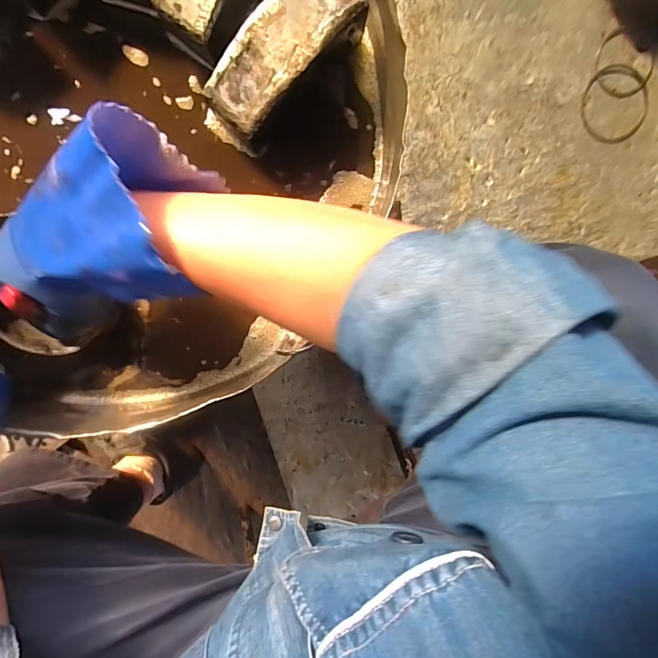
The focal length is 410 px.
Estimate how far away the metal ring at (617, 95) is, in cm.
82.0
